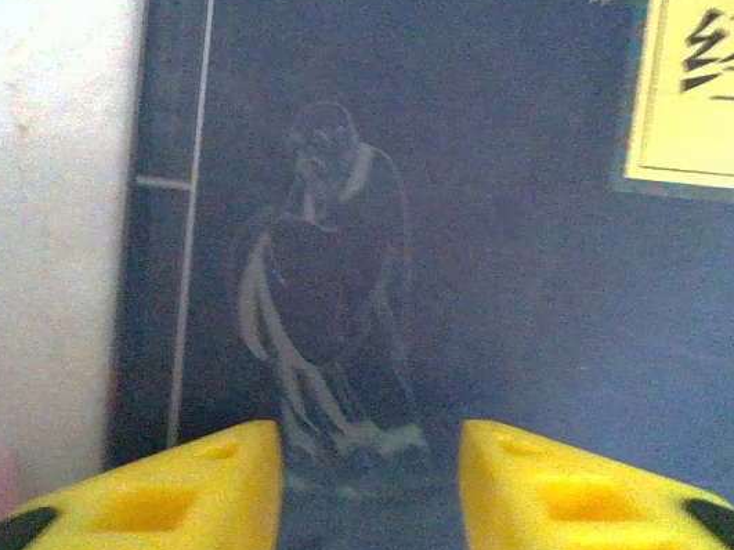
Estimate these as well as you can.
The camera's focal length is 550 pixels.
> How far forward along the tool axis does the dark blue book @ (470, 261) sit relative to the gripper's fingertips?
0.8 in.
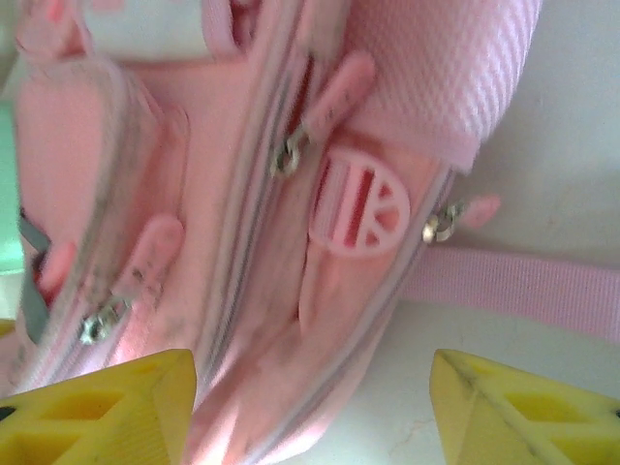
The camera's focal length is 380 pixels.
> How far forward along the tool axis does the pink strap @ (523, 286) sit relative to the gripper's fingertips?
2.3 in.
